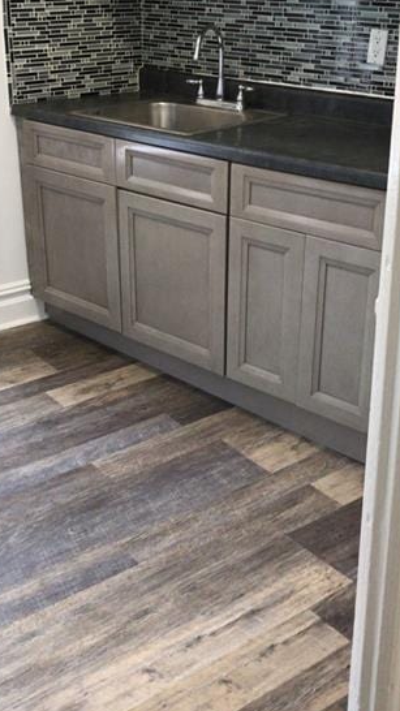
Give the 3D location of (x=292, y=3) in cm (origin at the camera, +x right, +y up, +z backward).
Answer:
(31, 118, -297)

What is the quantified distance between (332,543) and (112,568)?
538 millimetres

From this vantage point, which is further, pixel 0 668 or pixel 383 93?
pixel 383 93

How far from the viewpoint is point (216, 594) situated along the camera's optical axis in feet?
6.68

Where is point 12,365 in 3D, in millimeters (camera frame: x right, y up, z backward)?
(-673, -35, -3200)

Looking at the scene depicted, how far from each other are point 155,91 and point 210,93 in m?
0.34

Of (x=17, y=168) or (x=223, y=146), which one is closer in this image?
(x=223, y=146)

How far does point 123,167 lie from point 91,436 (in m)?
0.89

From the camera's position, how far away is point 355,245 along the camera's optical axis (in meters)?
2.30

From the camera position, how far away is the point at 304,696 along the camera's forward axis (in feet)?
5.78

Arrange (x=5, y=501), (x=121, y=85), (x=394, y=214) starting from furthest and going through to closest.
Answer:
(x=121, y=85)
(x=5, y=501)
(x=394, y=214)

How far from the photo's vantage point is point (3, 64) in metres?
3.23

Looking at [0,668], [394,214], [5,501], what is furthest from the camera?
[5,501]

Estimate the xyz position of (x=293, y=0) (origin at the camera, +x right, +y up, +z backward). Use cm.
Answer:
(31, 118, -297)

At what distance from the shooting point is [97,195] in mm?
3056

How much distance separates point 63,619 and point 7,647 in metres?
0.14

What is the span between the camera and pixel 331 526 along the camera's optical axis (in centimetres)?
227

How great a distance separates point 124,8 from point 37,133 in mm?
683

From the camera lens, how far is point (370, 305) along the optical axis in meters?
2.33

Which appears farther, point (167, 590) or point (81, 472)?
point (81, 472)

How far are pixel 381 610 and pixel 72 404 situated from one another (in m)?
1.68

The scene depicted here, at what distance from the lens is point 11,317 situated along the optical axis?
3520mm

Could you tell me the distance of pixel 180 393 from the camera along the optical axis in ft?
9.75
